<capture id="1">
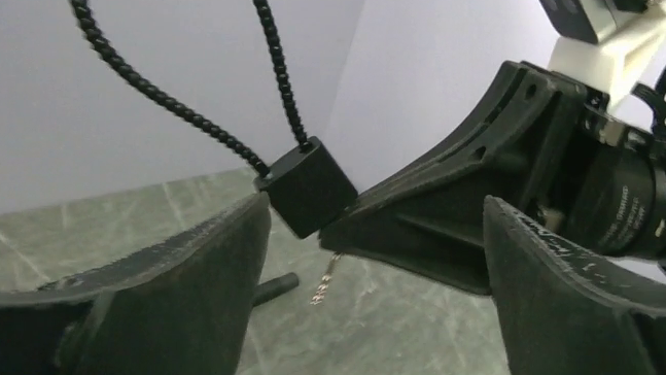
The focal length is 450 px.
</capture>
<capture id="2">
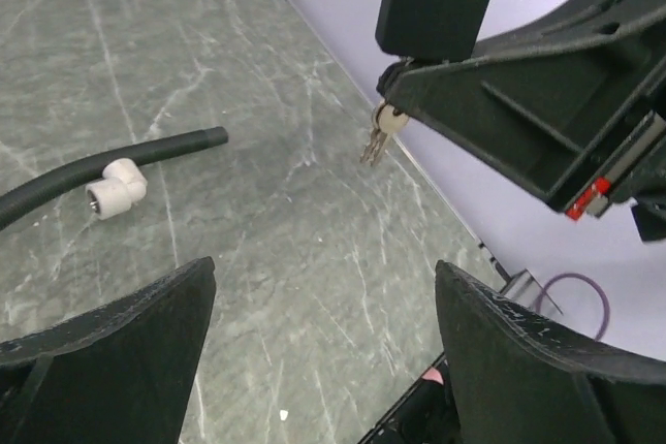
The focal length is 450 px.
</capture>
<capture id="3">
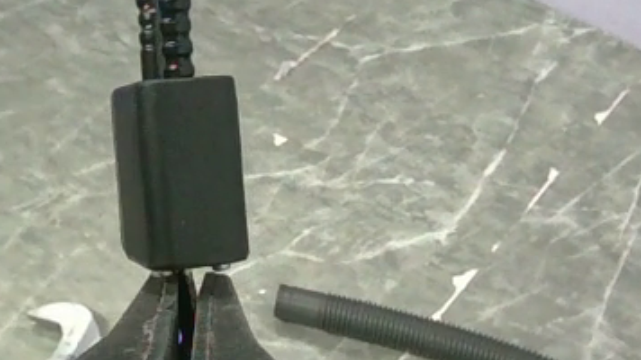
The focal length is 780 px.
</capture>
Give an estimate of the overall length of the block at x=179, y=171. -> Approx. 3 cm
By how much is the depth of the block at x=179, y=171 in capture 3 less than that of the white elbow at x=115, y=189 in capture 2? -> 32 cm
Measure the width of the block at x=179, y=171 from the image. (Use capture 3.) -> Approx. 2 cm
